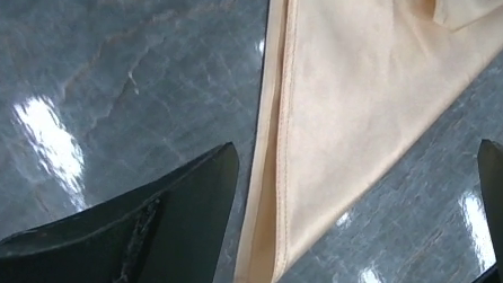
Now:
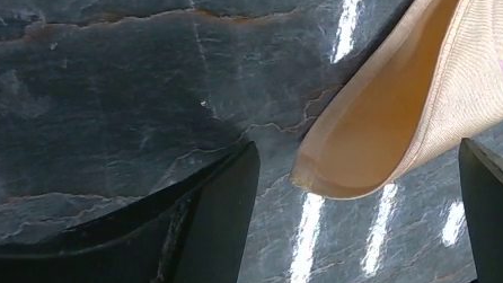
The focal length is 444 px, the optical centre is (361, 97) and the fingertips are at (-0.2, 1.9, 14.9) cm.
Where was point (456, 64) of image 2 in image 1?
[291, 184]
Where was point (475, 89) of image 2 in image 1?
[321, 190]
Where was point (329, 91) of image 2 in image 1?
[234, 236]
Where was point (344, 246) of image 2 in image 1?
out of view
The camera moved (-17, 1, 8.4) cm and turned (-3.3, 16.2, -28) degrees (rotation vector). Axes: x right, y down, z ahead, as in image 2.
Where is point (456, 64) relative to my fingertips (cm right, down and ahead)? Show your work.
Match in image 1: (291, 184)
Lens distortion: small
Without the rotation = (291, 184) rotated by (3.3, -16.2, 28) degrees = (128, 87)
Disparity in x = 128 − 456 = -328 px
Pixels from centre = 128 − 361 = -233 px
Depth = (focal length × move right − pixels from centre × move ahead) / disparity = (444 × (-17) − (-233) × 8.4) / (-328) = (-7548 − (-1957.2)) / (-328) = -5590.8 / (-328) = 17.0 cm
Right of the camera = (x − centre x) × depth / focal length = (456 − 361) × 17.0 / 444 = 3.6 cm
Down from the camera = (y − centre y) × depth / focal length = (64 − 97) × 17.0 / 444 = -1.3 cm
Offset = (right, down, depth) − fingertips = (3.6, -1.3, 17.0) − (-0.2, 1.9, 14.9) = (3.8, -3.2, 2.1) cm
Is that point where the fingertips would close? no
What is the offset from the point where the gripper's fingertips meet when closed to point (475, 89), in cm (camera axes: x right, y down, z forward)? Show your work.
Match in image 1: (321, 190)
Lens distortion: small
Without the rotation = (321, 190) rotated by (3.3, -16.2, 28) degrees = (157, 107)
Disparity in x = 157 − 475 = -318 px
Pixels from centre = 157 − 361 = -204 px
Depth = (focal length × move right − pixels from centre × move ahead) / disparity = (444 × (-17) − (-204) × 8.4) / (-318) = (-7548 − (-1713.6)) / (-318) = -5834.4 / (-318) = 18.3 cm
Right of the camera = (x − centre x) × depth / focal length = (475 − 361) × 18.3 / 444 = 4.7 cm
Down from the camera = (y − centre y) × depth / focal length = (89 − 97) × 18.3 / 444 = -0.3 cm
Offset = (right, down, depth) − fingertips = (4.7, -0.3, 18.3) − (-0.2, 1.9, 14.9) = (4.9, -2.2, 3.4) cm
Is that point where the fingertips would close? no
